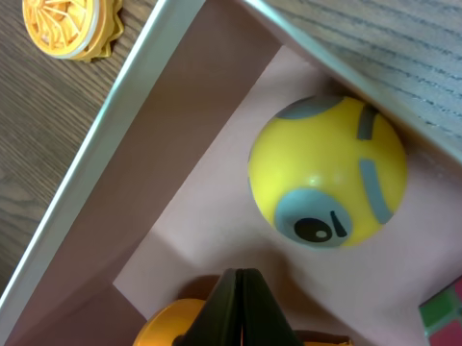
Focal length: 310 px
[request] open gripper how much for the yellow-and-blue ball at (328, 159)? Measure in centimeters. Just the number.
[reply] 5
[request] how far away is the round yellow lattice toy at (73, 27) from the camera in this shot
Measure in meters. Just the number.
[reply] 0.16
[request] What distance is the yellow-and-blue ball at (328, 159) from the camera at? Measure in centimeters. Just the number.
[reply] 9
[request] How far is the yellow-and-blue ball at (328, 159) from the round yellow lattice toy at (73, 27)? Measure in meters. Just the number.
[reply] 0.15
